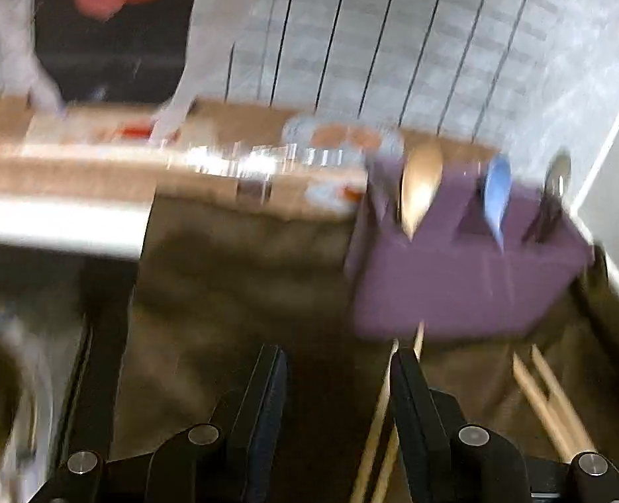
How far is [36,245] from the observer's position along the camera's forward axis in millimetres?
320

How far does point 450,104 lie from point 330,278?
0.201 meters

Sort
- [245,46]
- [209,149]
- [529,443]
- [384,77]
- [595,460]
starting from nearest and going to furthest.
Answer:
1. [595,460]
2. [529,443]
3. [245,46]
4. [384,77]
5. [209,149]

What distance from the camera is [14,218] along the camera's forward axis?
0.341 m

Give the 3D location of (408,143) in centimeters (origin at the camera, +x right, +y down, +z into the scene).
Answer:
(9.6, -10.6, 38.3)

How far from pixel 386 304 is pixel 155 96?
0.883 ft

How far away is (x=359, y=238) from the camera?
1.029 feet

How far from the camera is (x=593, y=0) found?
273mm

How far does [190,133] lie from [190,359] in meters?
0.214

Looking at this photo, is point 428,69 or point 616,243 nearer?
point 428,69

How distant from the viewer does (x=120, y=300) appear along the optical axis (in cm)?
29.1

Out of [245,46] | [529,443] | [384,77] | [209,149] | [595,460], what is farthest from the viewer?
[209,149]

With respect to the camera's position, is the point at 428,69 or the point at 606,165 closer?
the point at 428,69

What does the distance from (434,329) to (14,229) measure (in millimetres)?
405

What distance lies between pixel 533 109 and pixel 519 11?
108 millimetres

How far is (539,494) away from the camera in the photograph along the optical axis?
0.059 meters

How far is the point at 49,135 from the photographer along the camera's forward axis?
341 millimetres

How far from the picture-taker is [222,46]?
1.018ft

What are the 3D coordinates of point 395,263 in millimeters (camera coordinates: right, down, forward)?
(56, 8, 261)

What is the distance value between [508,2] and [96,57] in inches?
14.78

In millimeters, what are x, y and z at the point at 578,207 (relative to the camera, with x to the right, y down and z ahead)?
(344, -57, 438)

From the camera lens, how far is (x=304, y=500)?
206 mm

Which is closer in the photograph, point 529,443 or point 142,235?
point 529,443
